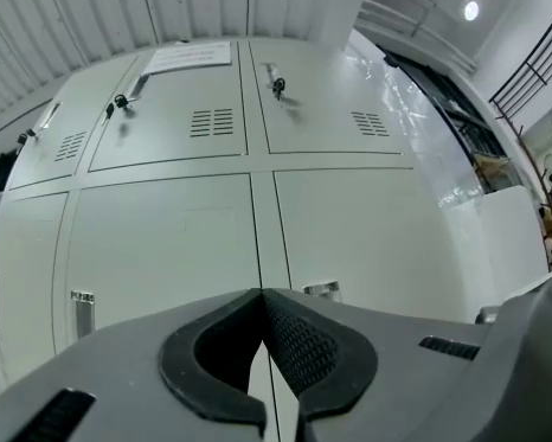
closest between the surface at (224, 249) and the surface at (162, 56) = The surface at (224, 249)
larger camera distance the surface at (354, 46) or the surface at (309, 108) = The surface at (354, 46)
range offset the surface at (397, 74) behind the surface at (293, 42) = 189 millimeters
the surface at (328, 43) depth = 903 millimeters
